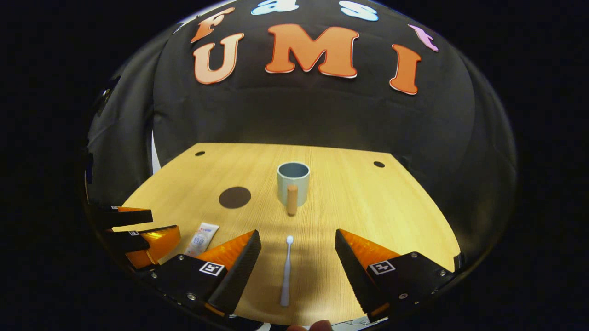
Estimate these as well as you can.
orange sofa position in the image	Not in frame.
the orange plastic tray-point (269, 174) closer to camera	Not in frame.
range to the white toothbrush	20.4 cm.
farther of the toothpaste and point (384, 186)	Point (384, 186).
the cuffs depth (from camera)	Cuffs not visible.
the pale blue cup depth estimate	31.0 cm.
